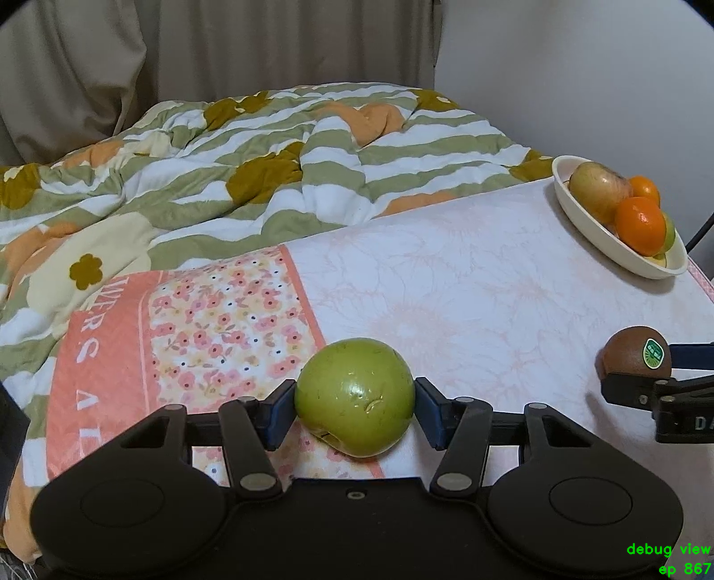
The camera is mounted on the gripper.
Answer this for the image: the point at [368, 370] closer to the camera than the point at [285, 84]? yes
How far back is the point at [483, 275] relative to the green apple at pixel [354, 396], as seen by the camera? 110 mm
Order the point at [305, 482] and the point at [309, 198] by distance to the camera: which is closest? the point at [305, 482]
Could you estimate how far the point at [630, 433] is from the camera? 159 mm
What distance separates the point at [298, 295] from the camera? 214 mm
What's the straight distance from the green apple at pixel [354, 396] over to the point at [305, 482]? 61 mm
